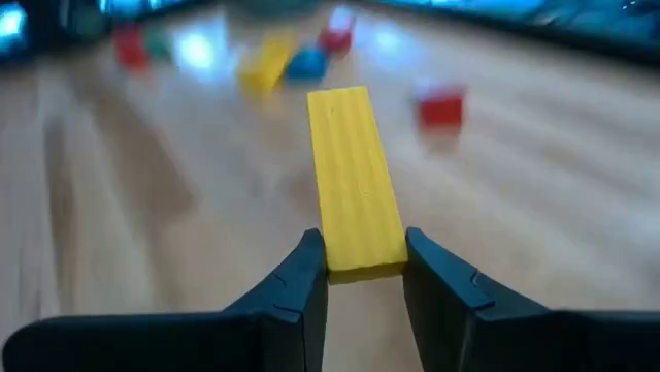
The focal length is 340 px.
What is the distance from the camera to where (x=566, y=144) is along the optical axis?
0.216 metres

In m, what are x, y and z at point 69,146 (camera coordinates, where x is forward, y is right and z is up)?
(0.294, -0.236, 0.036)

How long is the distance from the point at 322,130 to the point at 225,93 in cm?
24.6

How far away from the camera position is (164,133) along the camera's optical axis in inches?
11.35

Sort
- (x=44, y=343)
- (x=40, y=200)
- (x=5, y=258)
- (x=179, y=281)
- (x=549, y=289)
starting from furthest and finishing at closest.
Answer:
(x=40, y=200)
(x=5, y=258)
(x=179, y=281)
(x=549, y=289)
(x=44, y=343)

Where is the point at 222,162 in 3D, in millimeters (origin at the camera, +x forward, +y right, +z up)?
(249, -85, 18)

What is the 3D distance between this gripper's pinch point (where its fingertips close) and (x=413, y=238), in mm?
16

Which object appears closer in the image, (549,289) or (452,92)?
(549,289)

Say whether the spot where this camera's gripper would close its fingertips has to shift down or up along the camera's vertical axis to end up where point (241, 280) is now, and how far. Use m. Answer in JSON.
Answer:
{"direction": "down", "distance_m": 0.030}

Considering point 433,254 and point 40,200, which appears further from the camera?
point 40,200

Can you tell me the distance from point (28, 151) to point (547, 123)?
426mm

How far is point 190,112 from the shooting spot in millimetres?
310

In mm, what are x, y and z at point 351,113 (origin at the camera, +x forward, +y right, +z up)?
(124, 5, 27)

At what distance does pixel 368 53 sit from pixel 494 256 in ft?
0.856

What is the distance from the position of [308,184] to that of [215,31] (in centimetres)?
36.8

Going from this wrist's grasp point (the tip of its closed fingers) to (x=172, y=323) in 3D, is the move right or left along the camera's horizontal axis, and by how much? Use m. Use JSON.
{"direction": "left", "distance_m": 0.028}

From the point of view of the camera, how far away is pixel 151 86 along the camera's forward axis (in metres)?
0.364

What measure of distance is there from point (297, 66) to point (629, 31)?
28.1 centimetres

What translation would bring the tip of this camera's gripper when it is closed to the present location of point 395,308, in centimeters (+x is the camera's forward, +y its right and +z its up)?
(4.4, 1.6, -3.7)

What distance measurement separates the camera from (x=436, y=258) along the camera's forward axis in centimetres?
8.3

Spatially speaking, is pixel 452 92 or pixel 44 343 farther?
pixel 452 92

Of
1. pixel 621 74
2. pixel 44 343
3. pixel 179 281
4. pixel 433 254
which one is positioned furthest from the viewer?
pixel 621 74

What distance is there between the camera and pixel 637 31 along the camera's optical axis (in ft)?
0.898

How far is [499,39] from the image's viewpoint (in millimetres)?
338

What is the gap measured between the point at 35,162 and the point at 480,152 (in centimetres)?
35.4

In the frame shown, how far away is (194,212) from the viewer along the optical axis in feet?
0.702

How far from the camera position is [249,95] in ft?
1.049
